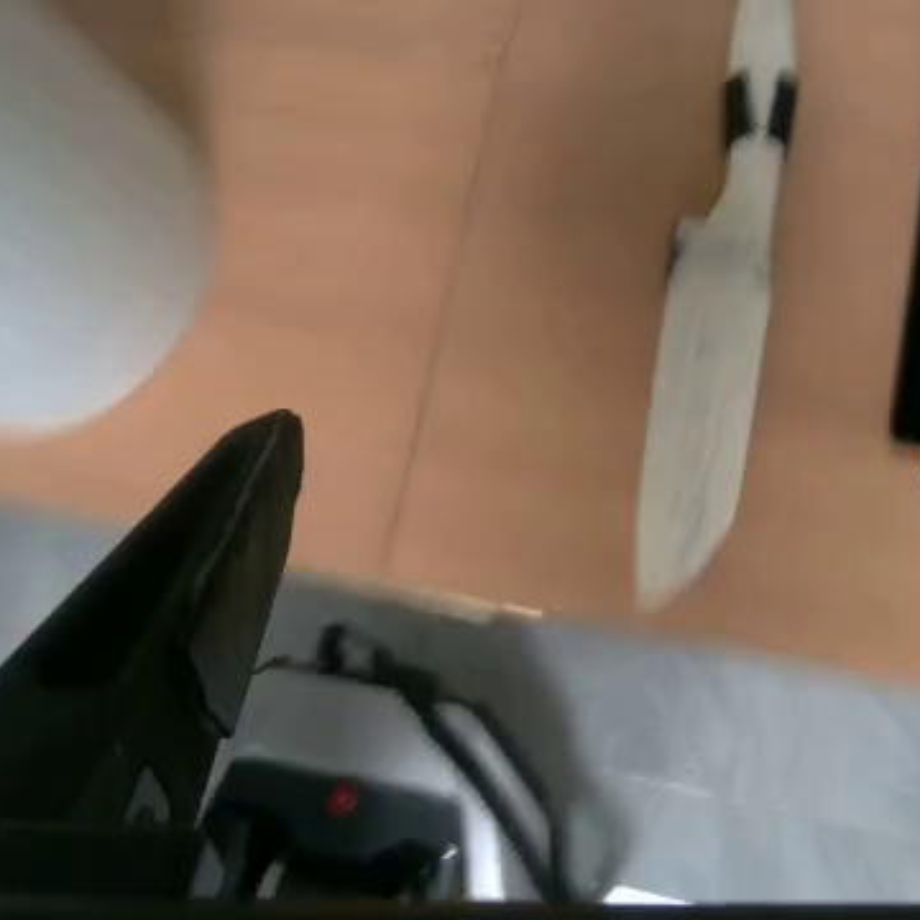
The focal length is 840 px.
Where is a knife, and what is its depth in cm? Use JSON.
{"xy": [714, 382], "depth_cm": 35.0}
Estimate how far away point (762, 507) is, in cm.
34.9
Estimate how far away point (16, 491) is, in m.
0.386
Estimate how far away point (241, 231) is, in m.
0.402
